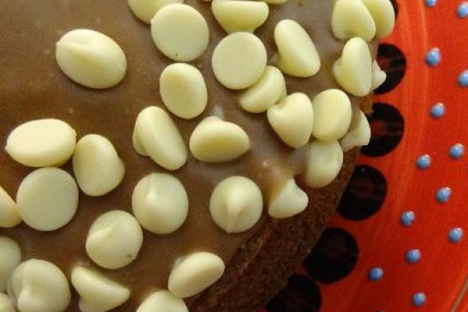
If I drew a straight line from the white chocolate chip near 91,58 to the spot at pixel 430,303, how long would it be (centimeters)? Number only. 7.6
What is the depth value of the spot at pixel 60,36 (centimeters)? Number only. 14.6
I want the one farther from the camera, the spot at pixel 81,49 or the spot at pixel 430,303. spot at pixel 430,303
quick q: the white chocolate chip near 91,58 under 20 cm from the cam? yes
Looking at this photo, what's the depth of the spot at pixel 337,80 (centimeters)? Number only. 15.7
